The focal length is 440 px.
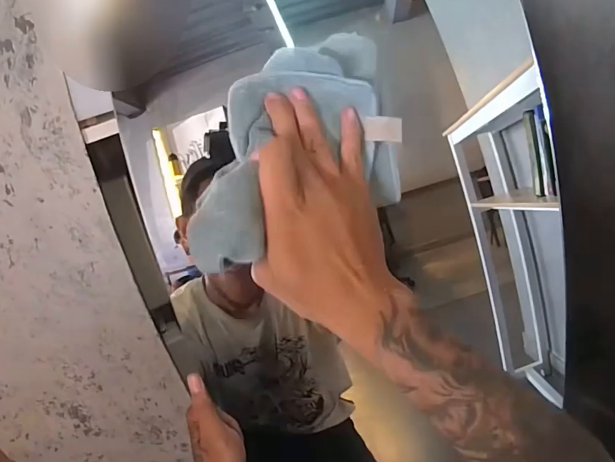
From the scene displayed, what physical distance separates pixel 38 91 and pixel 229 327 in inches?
21.40

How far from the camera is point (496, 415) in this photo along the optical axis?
26.2 centimetres

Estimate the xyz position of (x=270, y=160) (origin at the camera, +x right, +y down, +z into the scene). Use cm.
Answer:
(-2.6, -4.8, 29.7)

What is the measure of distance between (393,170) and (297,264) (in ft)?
0.398

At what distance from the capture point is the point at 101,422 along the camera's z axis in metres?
0.533

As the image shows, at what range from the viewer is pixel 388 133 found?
32.9 centimetres

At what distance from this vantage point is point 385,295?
29.7 cm

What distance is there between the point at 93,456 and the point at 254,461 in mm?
535

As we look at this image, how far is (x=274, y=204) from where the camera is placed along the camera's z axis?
0.958 feet

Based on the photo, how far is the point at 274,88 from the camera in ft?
1.113

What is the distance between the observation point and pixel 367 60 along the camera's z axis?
33.1 cm

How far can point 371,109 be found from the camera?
327 mm

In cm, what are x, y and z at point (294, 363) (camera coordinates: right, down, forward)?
(-2.4, 25.7, 82.2)

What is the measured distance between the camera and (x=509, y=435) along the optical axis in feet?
0.841

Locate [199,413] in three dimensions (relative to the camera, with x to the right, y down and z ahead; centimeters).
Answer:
(-10.1, 17.4, 38.2)

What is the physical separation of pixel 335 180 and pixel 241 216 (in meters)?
0.073
